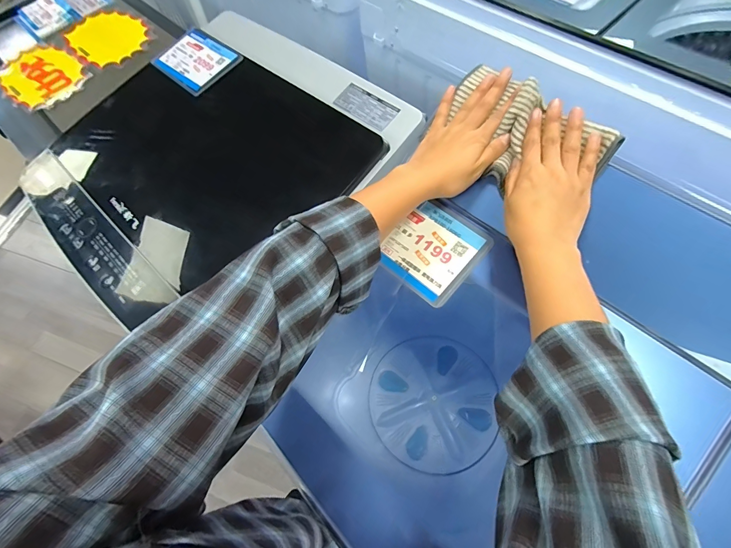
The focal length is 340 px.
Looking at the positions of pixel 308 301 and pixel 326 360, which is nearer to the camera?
pixel 308 301

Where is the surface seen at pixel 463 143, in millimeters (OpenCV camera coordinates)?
(112, -149, 392)

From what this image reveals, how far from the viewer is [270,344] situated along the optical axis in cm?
23.6

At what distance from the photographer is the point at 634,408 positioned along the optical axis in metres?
0.205

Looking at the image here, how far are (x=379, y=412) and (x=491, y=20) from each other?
90.1cm

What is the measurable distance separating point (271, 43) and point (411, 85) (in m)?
0.360

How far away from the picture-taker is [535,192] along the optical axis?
0.344 m

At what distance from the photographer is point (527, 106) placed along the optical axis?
1.202 feet

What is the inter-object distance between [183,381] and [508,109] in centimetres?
40.2

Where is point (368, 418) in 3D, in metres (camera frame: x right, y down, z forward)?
(0.006, 0.387, 0.911)

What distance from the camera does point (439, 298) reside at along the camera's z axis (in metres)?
0.393

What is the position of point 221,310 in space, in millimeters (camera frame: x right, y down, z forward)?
(-103, 26, 244)

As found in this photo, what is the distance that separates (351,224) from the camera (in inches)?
11.79

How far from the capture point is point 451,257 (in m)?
0.406

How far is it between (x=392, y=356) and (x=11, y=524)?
87.3 cm

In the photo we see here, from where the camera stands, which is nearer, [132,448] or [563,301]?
[132,448]

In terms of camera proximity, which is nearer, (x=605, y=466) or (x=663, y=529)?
(x=663, y=529)

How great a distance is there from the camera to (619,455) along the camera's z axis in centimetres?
18.9

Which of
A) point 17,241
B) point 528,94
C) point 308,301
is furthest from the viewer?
point 17,241

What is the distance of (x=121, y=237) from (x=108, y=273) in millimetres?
56

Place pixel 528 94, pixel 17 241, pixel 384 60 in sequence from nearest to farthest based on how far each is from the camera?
pixel 528 94
pixel 384 60
pixel 17 241

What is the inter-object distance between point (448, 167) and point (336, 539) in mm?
400

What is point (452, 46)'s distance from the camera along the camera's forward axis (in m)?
0.657
